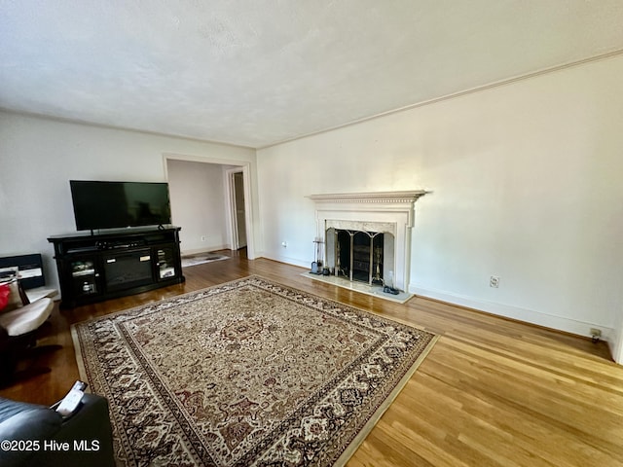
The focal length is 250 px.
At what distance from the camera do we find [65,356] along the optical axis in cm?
220

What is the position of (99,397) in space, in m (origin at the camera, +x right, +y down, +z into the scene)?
(-0.93, 0.72, 1.11)

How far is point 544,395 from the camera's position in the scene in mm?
1673

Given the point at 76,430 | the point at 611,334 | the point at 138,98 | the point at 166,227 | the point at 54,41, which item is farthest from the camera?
the point at 166,227

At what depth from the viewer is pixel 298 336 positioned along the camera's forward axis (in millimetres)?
2416

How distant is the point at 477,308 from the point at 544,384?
113 cm

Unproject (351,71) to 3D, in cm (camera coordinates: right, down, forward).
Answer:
(35, -141, 221)

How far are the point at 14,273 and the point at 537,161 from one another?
583cm

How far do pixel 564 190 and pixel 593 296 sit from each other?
973 millimetres

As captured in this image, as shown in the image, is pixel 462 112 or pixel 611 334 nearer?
pixel 611 334

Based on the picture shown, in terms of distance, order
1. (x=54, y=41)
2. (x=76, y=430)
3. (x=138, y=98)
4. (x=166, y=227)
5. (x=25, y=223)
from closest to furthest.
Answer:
(x=76, y=430), (x=54, y=41), (x=138, y=98), (x=25, y=223), (x=166, y=227)

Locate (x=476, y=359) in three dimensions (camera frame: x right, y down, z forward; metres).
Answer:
(1.33, 1.02, 2.04)

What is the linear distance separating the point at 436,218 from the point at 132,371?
3.34m

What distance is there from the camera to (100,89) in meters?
2.42

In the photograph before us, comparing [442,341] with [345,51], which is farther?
[442,341]

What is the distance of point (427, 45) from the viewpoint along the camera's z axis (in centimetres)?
185

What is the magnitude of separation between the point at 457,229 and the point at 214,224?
5436 mm

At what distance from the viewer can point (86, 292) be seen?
10.7ft

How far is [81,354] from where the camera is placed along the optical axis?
220 cm

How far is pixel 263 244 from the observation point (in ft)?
18.6

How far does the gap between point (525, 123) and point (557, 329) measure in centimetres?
199

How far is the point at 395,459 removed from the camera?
1282mm

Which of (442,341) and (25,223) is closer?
(442,341)
